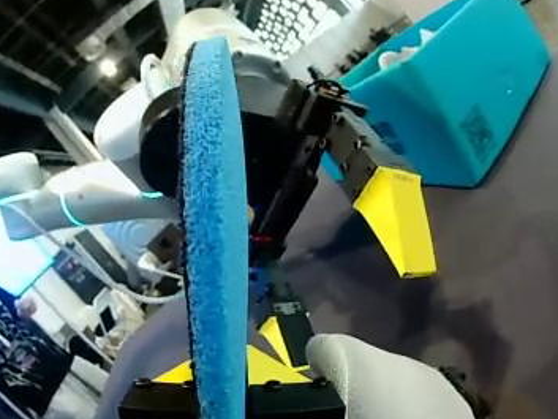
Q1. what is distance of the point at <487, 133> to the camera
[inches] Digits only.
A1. 11.4

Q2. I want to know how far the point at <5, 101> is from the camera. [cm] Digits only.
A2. 365.2

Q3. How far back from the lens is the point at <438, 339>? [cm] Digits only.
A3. 19.7

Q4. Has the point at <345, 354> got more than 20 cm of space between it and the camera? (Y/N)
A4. N.

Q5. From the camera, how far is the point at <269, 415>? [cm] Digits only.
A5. 6.7

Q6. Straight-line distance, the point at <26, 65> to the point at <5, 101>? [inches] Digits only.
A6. 32.5

